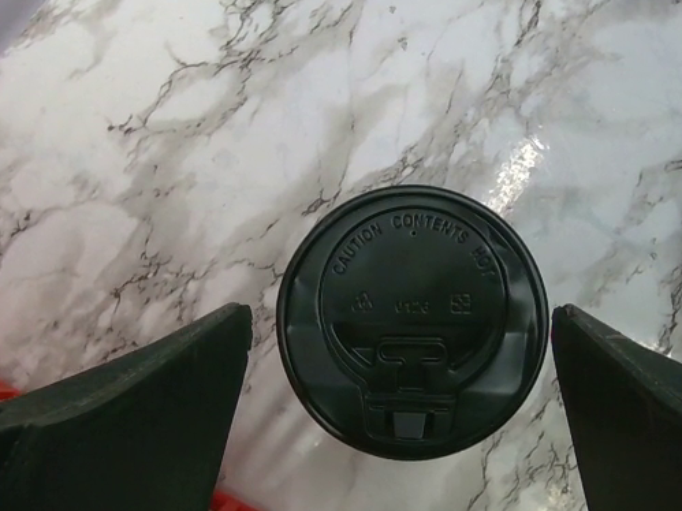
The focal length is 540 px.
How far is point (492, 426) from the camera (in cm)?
16.4
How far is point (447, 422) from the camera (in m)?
0.163
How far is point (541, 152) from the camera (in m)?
0.293
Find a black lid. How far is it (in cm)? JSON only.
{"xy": [413, 312], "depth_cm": 16.5}
